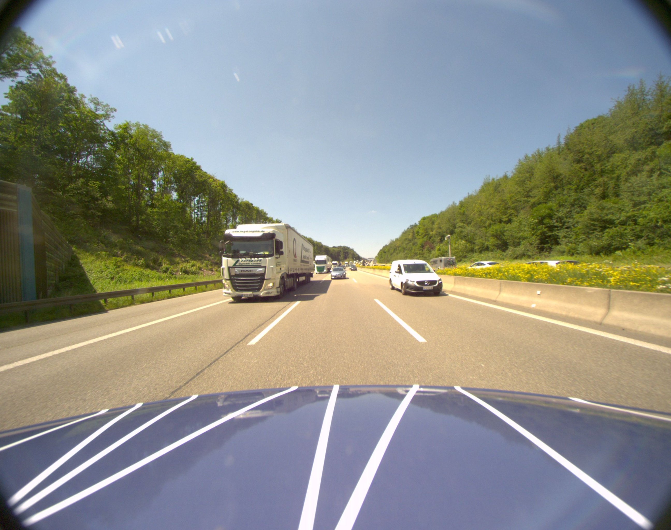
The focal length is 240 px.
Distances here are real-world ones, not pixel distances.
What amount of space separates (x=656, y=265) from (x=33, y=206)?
137ft

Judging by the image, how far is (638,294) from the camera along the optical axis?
524cm

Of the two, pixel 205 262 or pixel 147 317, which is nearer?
pixel 147 317

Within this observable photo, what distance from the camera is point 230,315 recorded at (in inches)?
337

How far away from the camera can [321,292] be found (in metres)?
15.1

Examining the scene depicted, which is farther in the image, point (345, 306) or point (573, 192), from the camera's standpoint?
point (573, 192)

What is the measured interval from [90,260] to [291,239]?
2231cm

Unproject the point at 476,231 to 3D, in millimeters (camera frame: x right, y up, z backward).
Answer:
(38743, 10115, -65340)

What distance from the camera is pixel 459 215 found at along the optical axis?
78205 millimetres

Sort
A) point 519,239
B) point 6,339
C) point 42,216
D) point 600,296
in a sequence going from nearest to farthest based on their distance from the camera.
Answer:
point 600,296, point 6,339, point 42,216, point 519,239

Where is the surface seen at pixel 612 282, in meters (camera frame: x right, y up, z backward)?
(7.05, -0.38, -6.04)

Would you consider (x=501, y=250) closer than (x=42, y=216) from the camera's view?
No

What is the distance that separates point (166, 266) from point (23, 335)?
25.0 meters

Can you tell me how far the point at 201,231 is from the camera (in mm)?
67843

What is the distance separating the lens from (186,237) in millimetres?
48363

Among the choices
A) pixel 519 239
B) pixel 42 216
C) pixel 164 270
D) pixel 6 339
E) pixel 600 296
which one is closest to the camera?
pixel 600 296

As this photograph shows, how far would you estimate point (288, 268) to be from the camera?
13.4 meters

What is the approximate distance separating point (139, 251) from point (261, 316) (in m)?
33.3

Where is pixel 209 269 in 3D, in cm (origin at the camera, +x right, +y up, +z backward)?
(-2144, -27, -3966)

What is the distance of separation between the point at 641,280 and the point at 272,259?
1115 centimetres

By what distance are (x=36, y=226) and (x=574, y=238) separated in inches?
2016

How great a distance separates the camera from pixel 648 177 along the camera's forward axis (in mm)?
30183

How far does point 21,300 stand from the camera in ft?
27.8
